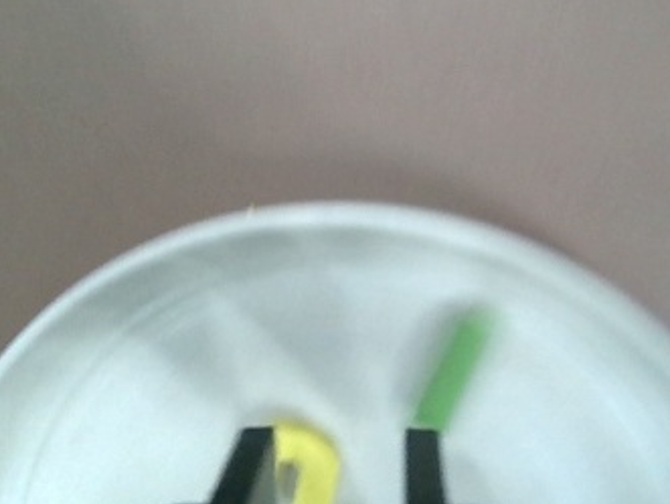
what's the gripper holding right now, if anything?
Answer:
nothing that i can see
Quick one: depth of the spot at pixel (73, 298)? [m]
Answer:
approximately 0.176 m
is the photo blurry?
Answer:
yes, it's blurry
Work out how far the beige plate @ (108, 375) is from the spot at pixel (106, 221). [m]
Answer:
approximately 0.038 m
Depth reading at the beige plate @ (108, 375)? [m]
Answer:
approximately 0.193 m
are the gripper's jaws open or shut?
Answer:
open
